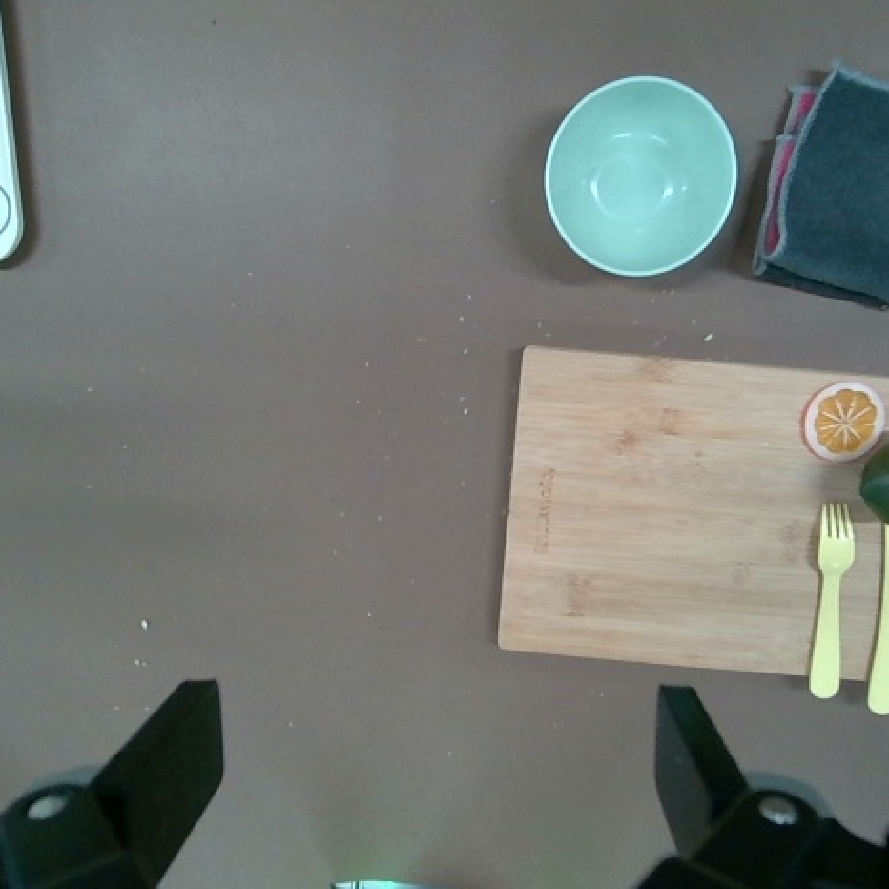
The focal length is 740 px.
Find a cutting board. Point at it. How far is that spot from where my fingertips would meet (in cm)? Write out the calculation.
Where the fingertips would meet: at (446, 703), depth: about 16.4 cm
Cutting board: at (670, 489), depth: about 54.1 cm
Ahead = object depth - fingertip depth = 54.1 - 16.4 = 37.7 cm
Right of the fingertips: about 13.9 cm
Down from the fingertips: about -1.9 cm
Distance = sqrt(ahead^2 + right^2 + down^2) = sqrt(37.7^2 + 13.9^2 + (-1.9)^2) = 40.2 cm
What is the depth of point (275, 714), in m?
0.616
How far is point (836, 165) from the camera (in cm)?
48.0
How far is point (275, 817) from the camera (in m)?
0.639
